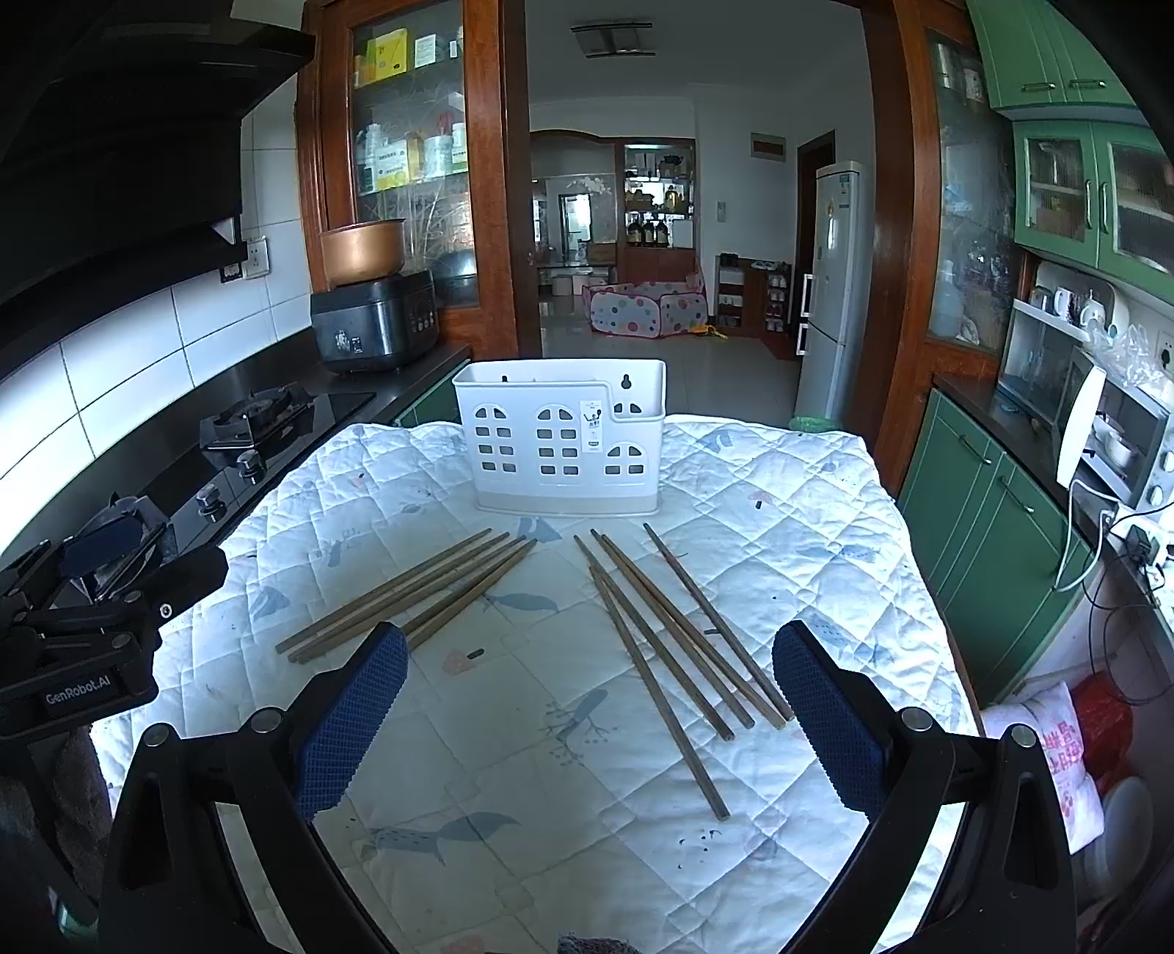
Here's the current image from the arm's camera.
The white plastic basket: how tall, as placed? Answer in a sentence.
It stands 13.8 cm high.
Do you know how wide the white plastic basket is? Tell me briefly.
Maybe 18.8 cm.
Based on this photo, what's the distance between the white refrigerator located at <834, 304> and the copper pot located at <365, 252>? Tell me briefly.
Somewhere around 187.3 cm.
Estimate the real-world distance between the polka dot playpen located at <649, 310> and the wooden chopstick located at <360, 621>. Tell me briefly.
Roughly 394.4 cm.
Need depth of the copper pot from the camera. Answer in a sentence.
The copper pot sits about 85.1 cm away.
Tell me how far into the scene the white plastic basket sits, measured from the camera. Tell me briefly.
Somewhere near 41.0 cm.
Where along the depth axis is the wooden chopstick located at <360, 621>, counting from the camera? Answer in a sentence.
Its depth is about 34.4 cm.
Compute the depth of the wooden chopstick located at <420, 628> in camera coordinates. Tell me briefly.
Estimated at 34.0 cm.
